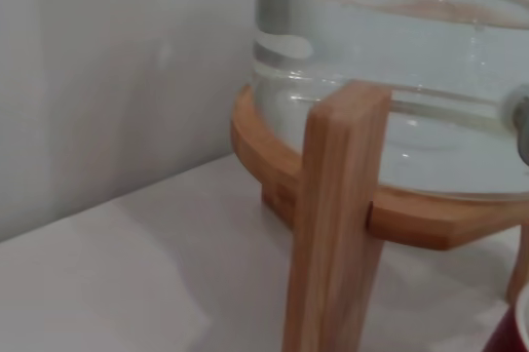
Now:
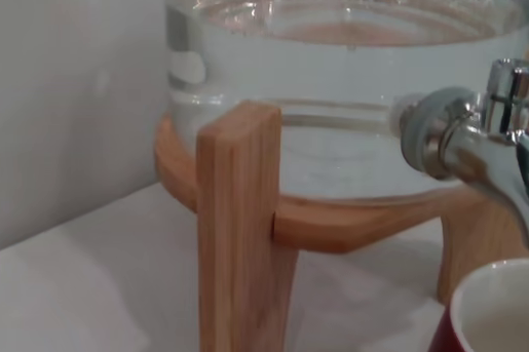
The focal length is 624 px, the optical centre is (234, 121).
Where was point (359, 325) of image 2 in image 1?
[426, 324]
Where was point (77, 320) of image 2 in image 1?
[136, 296]
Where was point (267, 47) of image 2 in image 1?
[378, 24]
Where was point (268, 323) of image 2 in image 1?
[350, 317]
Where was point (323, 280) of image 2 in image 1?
[386, 274]
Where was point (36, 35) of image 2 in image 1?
[107, 1]
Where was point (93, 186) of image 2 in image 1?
[149, 160]
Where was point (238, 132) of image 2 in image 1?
[353, 114]
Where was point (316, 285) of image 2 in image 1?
[379, 279]
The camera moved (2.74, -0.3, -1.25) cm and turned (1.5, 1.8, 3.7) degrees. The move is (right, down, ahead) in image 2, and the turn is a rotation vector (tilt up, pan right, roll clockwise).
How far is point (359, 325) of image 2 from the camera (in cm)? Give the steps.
Match in image 1: (426, 324)
Lens distortion: small
With the camera's turn undone = (426, 324) rotated by (-1.5, -1.8, -3.7) degrees = (419, 328)
Disparity in x = 419 - 359 = 60 px
Pixels from centre = 419 - 234 = 185 px
Depth = (focal length · move right - pixels from centre · move ahead) / disparity = (624 · 2.74 - 185 · (-1.25)) / 60 = (1709.76 - (-231.25)) / 60 = 1941.01 / 60 = 32.4 cm
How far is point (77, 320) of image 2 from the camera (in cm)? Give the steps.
Match in image 1: (136, 296)
Lens distortion: small
With the camera's turn undone = (136, 296) rotated by (-1.5, -1.8, -3.7) degrees = (127, 321)
Disparity in x = 127 - 77 = 50 px
Pixels from centre = 127 - 234 = -107 px
Depth = (focal length · move right - pixels from centre · move ahead) / disparity = (624 · 2.74 - (-107) · (-1.25)) / 50 = (1709.76 - 133.75) / 50 = 1576.01 / 50 = 31.5 cm
